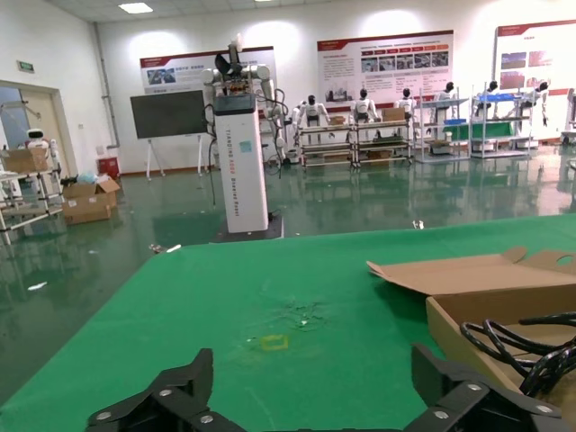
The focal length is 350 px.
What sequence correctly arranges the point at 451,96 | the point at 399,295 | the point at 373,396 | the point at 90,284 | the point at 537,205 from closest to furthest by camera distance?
1. the point at 373,396
2. the point at 399,295
3. the point at 90,284
4. the point at 537,205
5. the point at 451,96

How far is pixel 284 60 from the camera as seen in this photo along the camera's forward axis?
6.424 meters

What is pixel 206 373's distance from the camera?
0.166 metres

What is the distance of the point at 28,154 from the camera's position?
427.2 centimetres

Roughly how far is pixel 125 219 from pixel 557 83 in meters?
7.352

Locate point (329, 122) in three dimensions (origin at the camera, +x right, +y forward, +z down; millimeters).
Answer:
(752, 6003, -1553)

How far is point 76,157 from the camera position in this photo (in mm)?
6077

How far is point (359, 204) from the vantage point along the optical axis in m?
3.869

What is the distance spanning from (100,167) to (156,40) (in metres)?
2.540

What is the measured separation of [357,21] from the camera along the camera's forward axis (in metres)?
6.237

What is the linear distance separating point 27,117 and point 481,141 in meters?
7.061

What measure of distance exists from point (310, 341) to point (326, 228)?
9.066 ft

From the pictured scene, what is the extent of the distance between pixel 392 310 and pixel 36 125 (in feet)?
21.391

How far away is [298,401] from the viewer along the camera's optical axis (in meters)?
0.400

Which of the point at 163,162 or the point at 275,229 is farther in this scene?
the point at 163,162

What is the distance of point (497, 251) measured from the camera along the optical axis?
2.522ft

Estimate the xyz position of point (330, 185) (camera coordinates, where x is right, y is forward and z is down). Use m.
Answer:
(0.613, 4.805, -0.385)

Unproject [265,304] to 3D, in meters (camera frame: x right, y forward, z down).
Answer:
(-0.034, 0.620, 0.159)

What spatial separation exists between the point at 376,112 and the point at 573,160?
9.879ft

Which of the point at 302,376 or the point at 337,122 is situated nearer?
the point at 302,376

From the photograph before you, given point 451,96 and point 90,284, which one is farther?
point 451,96

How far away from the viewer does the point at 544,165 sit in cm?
486.6

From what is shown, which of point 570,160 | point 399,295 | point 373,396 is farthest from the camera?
point 570,160
